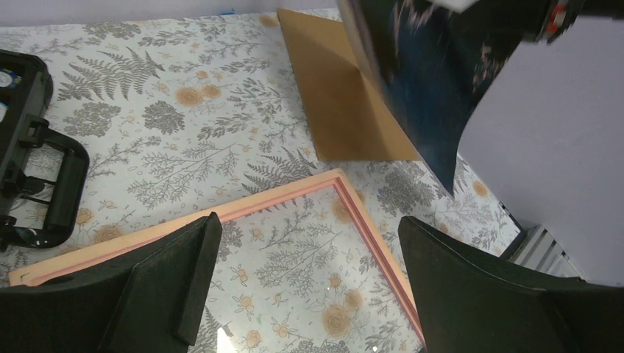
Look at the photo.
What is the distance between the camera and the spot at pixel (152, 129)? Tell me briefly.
The camera is separated from the spot at pixel (152, 129) by 463 mm.
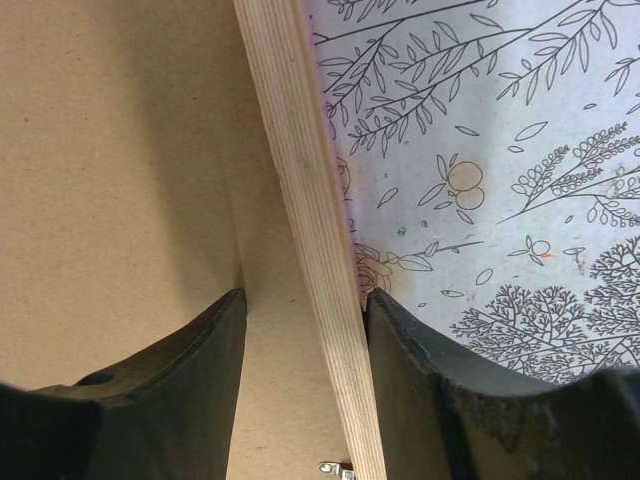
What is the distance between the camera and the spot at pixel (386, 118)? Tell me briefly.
The camera is separated from the spot at pixel (386, 118) by 129 mm.
